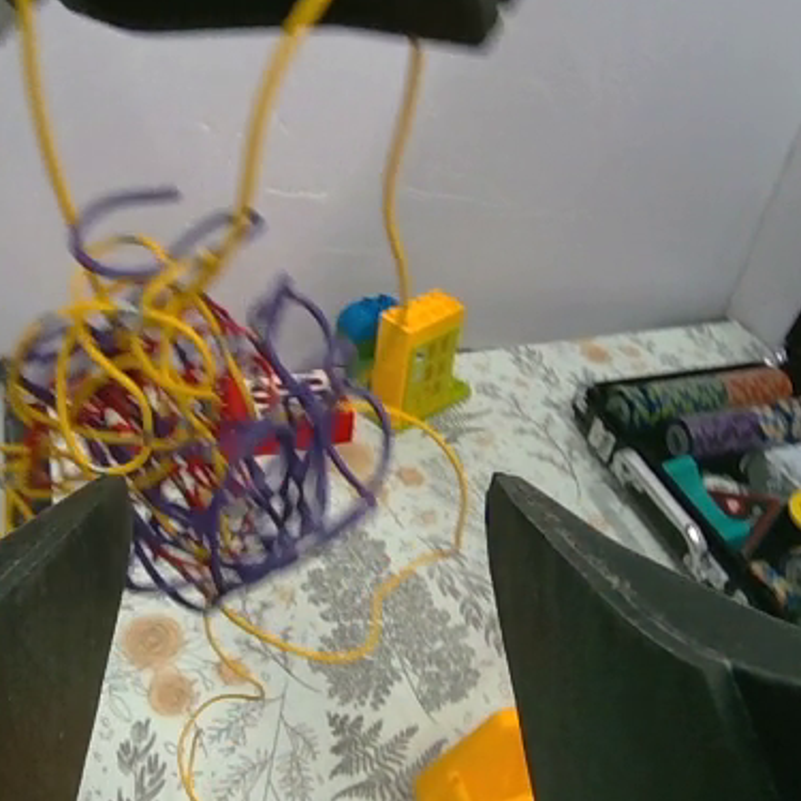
the yellow bin at pixel (473,793) distance (gripper tips) ... 14.3 inches.
